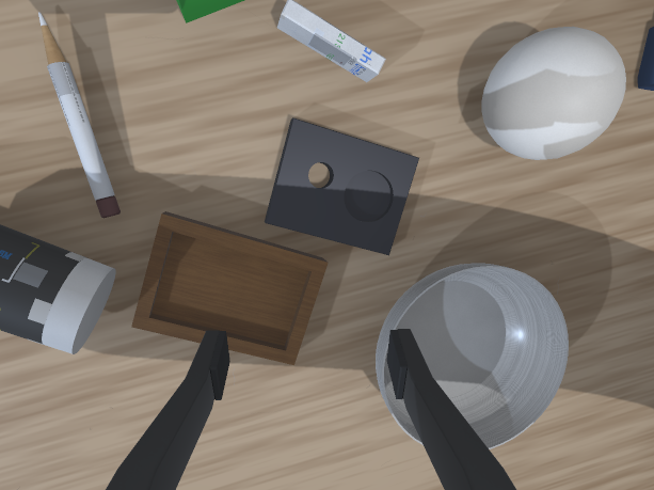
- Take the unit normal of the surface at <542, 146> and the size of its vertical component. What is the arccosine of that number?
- 65 degrees.
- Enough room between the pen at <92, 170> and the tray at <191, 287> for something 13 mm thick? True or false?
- True.
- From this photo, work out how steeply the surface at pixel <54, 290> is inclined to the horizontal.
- 28 degrees.
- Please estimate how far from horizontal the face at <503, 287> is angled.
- 49 degrees.
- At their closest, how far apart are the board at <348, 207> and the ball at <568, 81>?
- 41 mm.
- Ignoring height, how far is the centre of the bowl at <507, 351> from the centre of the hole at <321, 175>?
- 145 mm.
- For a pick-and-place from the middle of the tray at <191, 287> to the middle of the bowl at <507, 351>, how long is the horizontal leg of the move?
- 152 mm.
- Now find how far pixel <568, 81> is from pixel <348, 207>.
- 127 mm.
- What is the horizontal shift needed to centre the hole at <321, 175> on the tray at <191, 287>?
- 88 mm.
